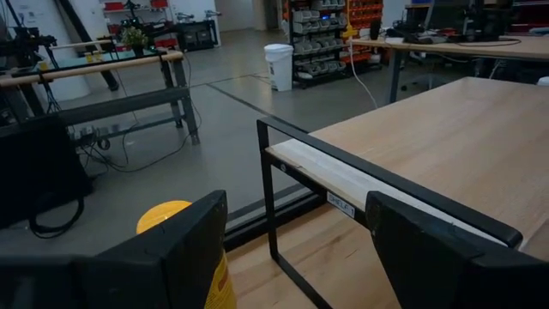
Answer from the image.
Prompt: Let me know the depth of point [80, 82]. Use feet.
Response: ~13.7 feet

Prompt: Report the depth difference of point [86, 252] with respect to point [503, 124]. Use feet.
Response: ~4.3 feet

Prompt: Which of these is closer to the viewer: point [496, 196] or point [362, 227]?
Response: Point [496, 196]

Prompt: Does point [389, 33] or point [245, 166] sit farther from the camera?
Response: Point [389, 33]

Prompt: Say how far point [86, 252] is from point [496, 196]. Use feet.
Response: ~6.4 feet

